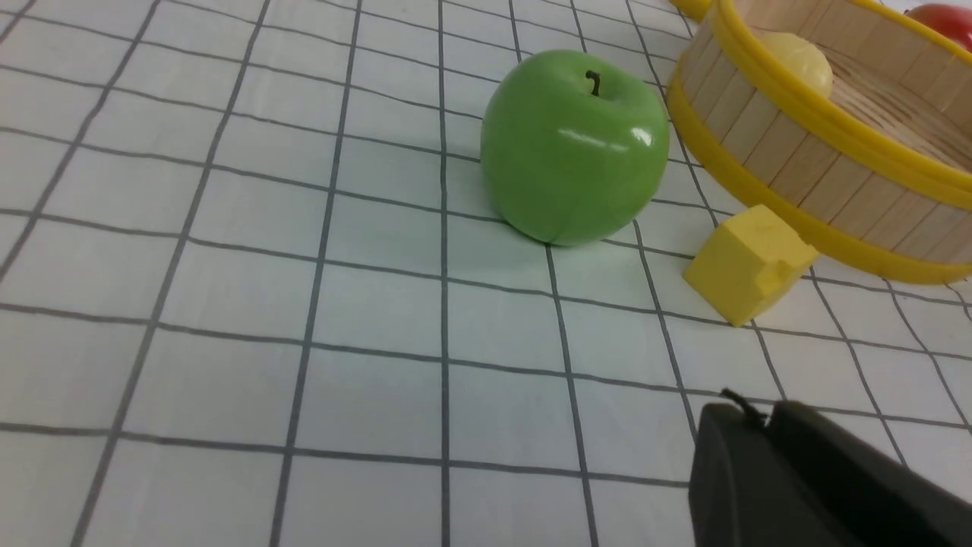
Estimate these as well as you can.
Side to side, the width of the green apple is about 3.1 inches.
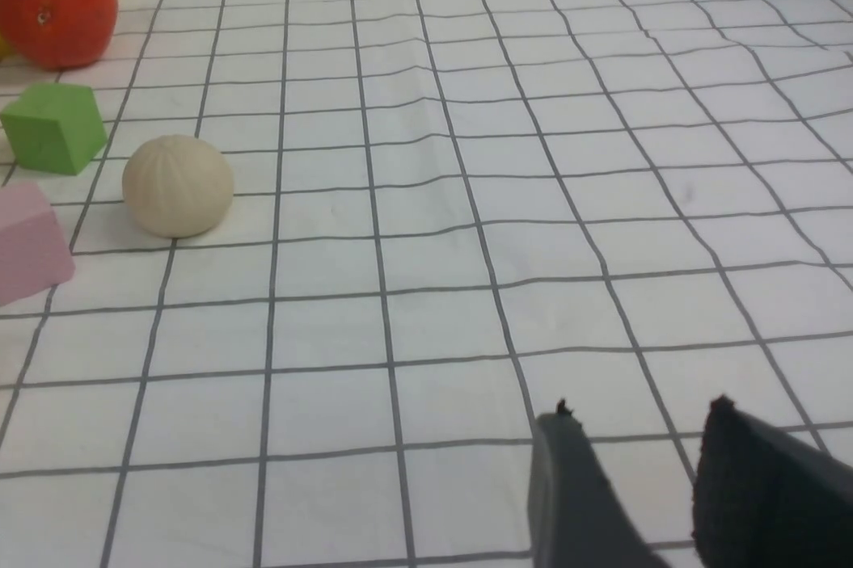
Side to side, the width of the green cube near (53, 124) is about 1.9 inches.
